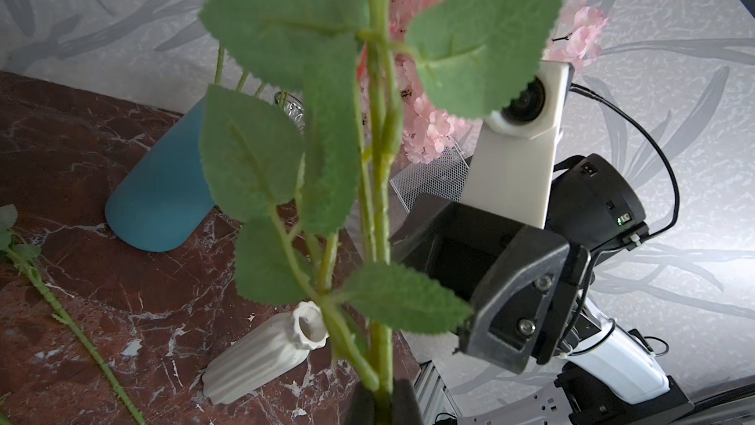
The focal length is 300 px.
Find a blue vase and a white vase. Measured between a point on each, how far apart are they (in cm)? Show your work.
Blue vase: pixel (160, 201), depth ≈ 35.0 cm
White vase: pixel (277, 345), depth ≈ 31.8 cm
Gap in the image plane ≈ 21.2 cm
Depth gap = 35.0 - 31.8 = 3.2 cm
Straight-line distance = √(gap in the image plane² + depth gap²) = √(21.2² + 3.2²) = 21.4 cm
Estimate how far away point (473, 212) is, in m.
0.164
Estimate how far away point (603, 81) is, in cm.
65.0
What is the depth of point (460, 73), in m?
0.072
